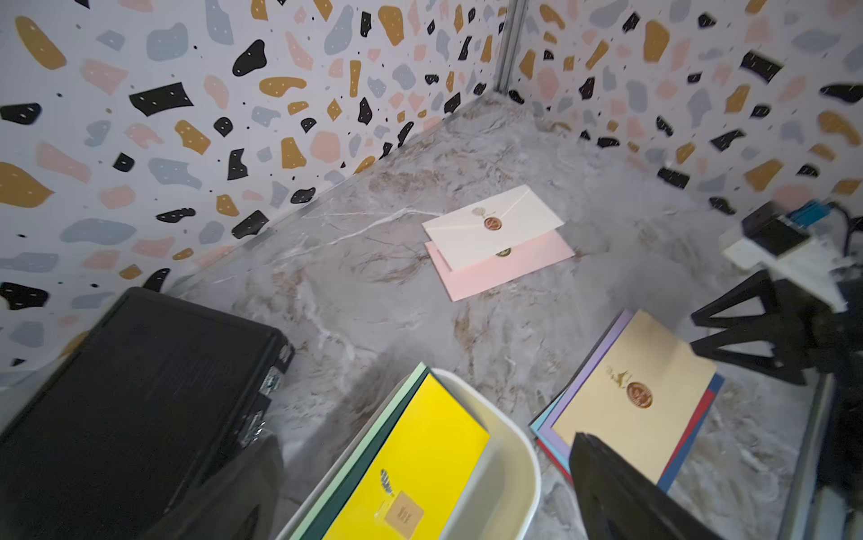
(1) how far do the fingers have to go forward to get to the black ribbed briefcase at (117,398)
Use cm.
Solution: 15.6
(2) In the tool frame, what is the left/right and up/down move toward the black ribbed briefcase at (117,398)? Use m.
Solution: left: 0.305, then down: 0.143
